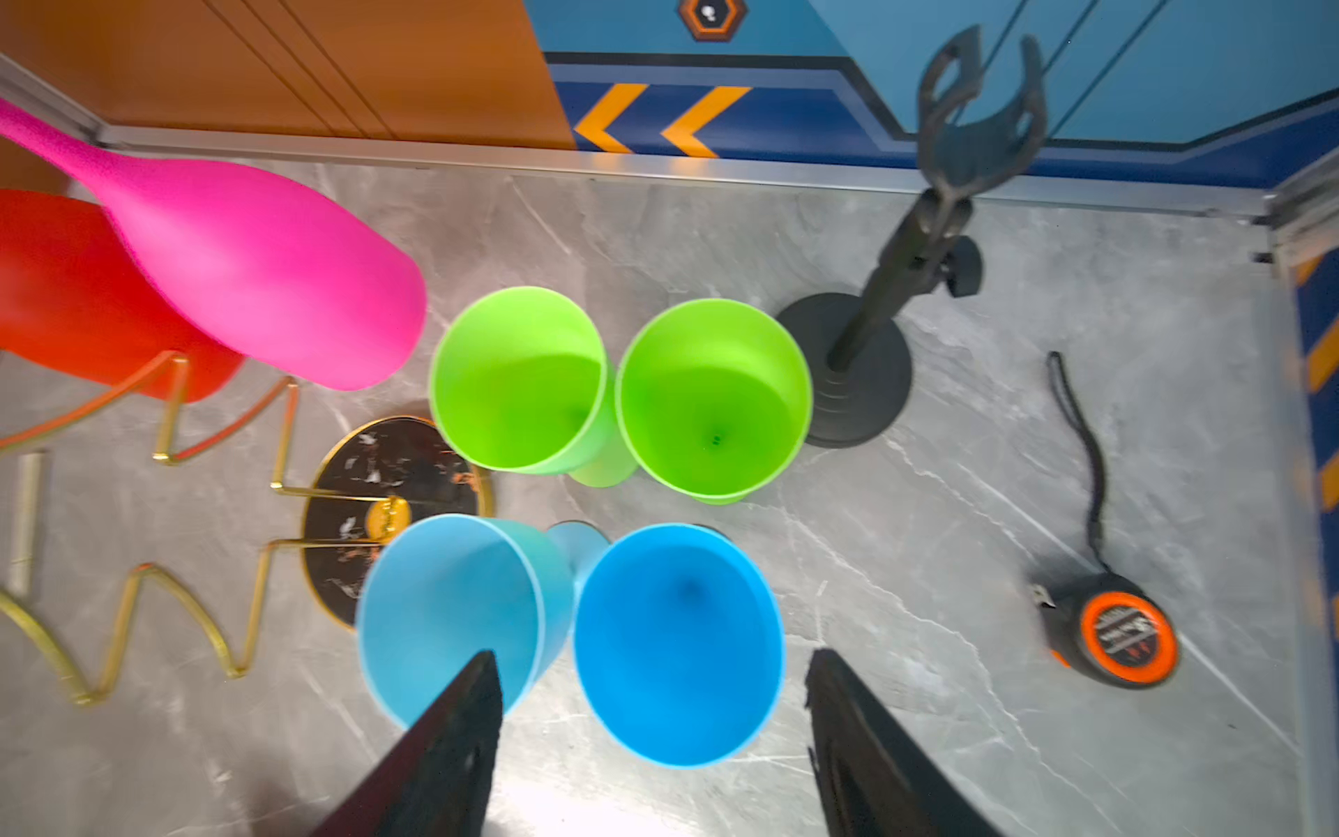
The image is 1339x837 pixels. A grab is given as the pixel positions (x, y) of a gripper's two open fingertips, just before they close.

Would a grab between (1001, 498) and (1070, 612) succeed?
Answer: No

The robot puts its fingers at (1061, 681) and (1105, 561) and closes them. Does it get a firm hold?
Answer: Yes

